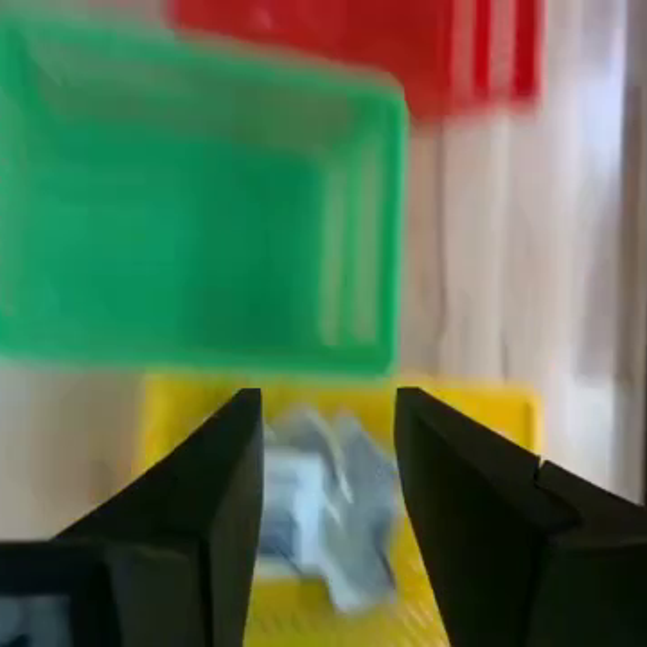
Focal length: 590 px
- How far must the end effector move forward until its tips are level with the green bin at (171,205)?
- The green bin at (171,205): 15.6 centimetres.
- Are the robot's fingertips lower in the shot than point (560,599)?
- No.
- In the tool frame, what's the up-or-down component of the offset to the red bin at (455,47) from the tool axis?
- Approximately 8.1 centimetres up.
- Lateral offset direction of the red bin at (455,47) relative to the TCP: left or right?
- Going by the photo, right.
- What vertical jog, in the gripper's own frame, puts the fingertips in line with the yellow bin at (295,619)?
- Go 15.4 centimetres down.
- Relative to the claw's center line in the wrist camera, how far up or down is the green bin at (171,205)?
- The green bin at (171,205) is 1.5 centimetres up.
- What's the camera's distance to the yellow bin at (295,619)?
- 25.5 centimetres or so.
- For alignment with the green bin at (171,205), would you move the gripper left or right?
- It's left for the green bin at (171,205).
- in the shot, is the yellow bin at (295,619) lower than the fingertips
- Yes.
